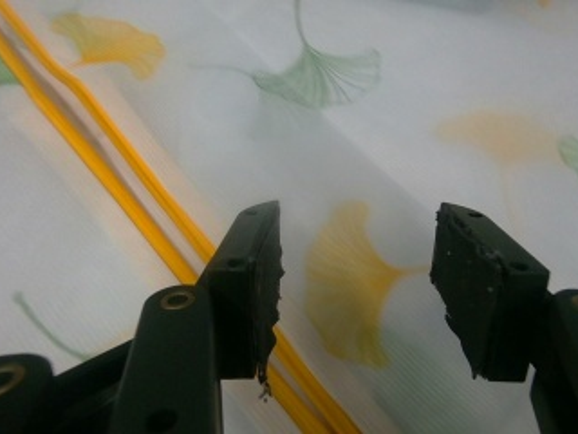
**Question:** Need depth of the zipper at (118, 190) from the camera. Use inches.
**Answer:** The zipper at (118, 190) sits about 5.9 inches away.

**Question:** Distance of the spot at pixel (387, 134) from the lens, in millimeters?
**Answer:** Looks like 159 millimeters.

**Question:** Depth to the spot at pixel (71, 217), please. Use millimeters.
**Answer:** 146 millimeters from the camera.

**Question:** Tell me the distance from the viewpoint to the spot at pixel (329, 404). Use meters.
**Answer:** Approximately 0.118 meters.

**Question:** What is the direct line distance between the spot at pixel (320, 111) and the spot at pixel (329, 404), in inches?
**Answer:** ~4.4 inches

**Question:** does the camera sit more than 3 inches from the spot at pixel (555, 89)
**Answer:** yep

